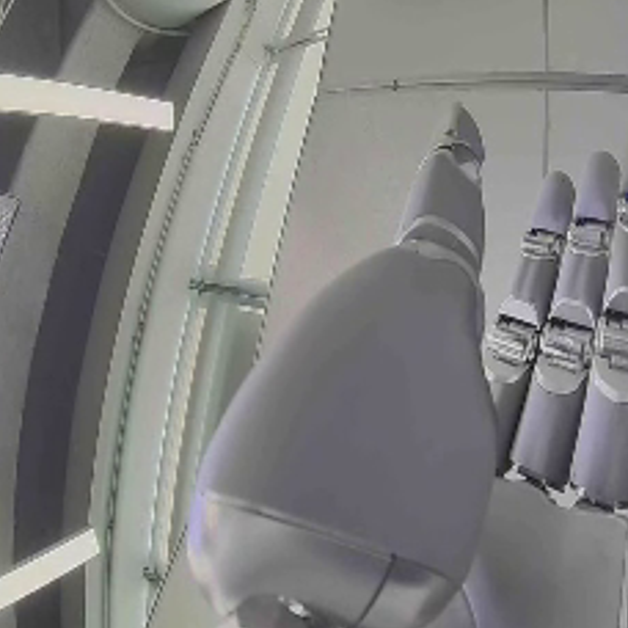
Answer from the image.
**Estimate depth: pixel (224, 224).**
From where the picture was taken, pixel (224, 224) is about 1619 millimeters away.

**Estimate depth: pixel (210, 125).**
From where the picture was taken, pixel (210, 125) is about 1558 millimeters away.

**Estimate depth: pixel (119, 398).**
From where the picture was taken, pixel (119, 398) is about 1614 millimeters away.

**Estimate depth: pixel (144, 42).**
From where the picture was taken, pixel (144, 42) is about 1624 millimeters away.

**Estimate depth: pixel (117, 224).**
From where the picture was taken, pixel (117, 224) is about 1657 millimeters away.

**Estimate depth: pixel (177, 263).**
From where the picture was taken, pixel (177, 263) is about 1638 millimeters away.

